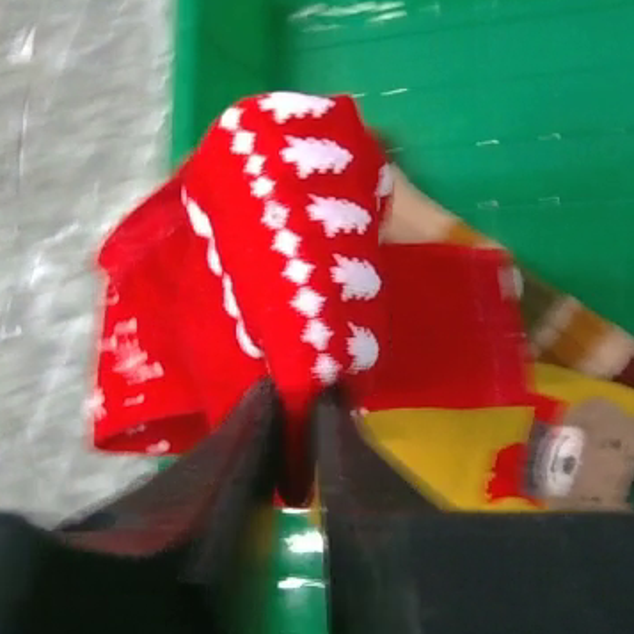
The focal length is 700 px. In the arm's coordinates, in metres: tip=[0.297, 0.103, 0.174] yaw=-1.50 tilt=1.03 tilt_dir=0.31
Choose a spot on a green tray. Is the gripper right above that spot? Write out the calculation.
Green tray: at (620, 71)
Spot straight below the gripper: (410, 390)
Error right in the picture ≈ 0.073 m
Error up in the picture ≈ 0.130 m
Picture right, in the arm's axes = (cos(yaw), sin(yaw)) = (cos(-1.50), sin(-1.50)) = (0.071, -0.997)
Picture up, in the arm's axes = (-sin(yaw), cos(yaw)) = (0.997, 0.071)
Move = error right × picture right + error up × picture up = 0.073 × (0.071, -0.997) + 0.130 × (0.997, 0.071) = (0.135, -0.064) m
New position = tip + move = (0.297, 0.103) + (0.135, -0.064) = (0.432, 0.039) m
Distance to move = √(0.135² + (-0.064)²) = 0.149 m
Lined up (within 0.02 m)? 0.149 ≥ 0.02, so no
